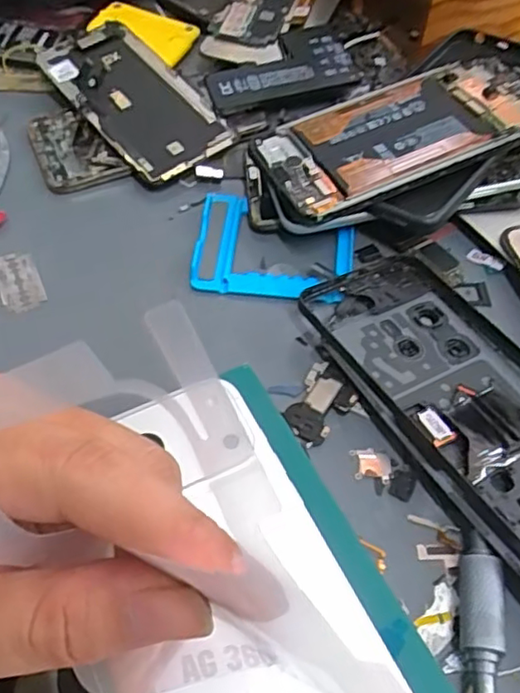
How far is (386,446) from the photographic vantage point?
0.272 metres

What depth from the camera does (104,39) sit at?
16.33 inches

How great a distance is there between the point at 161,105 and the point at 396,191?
0.160 meters

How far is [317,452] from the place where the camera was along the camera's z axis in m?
0.270

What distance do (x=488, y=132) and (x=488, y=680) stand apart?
264 mm

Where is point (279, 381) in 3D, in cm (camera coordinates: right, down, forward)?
(0.9, 1.7, 29.2)

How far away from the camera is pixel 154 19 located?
1.480 feet

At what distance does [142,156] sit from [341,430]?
204 mm

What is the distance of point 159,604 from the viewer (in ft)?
0.442

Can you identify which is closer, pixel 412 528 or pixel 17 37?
pixel 412 528

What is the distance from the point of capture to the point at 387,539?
0.249 m

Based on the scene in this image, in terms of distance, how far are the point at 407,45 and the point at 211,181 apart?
0.604ft

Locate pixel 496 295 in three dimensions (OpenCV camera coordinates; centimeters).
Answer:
(12.2, -2.6, 32.3)

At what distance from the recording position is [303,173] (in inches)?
12.92

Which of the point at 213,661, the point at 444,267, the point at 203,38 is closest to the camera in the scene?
the point at 213,661

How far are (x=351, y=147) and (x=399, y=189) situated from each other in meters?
0.037

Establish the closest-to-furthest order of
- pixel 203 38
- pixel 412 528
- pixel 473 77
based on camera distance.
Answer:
pixel 412 528, pixel 473 77, pixel 203 38

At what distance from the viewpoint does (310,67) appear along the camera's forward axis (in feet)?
1.329

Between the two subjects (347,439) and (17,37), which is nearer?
(347,439)

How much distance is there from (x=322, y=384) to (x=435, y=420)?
0.053 meters

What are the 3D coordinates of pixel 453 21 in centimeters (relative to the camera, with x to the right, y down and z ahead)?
(12.2, -20.6, 41.0)

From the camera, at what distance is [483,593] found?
0.726ft

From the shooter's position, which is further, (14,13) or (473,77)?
(14,13)
